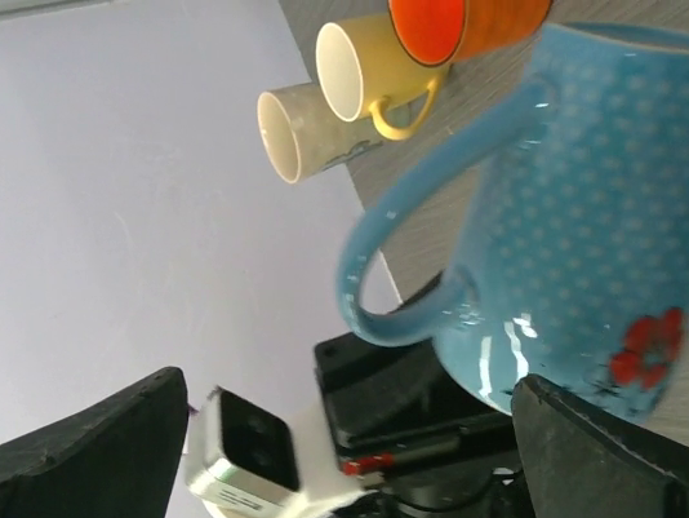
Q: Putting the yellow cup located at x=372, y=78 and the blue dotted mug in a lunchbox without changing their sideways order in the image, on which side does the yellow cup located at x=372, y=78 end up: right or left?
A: left
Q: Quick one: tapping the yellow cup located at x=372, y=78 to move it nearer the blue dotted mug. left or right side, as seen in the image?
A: left
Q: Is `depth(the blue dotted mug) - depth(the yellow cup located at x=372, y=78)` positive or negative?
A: negative
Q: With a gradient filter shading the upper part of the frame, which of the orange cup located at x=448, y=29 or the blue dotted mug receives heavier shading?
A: the orange cup
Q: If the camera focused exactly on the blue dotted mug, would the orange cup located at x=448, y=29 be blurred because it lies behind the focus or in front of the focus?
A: behind the focus
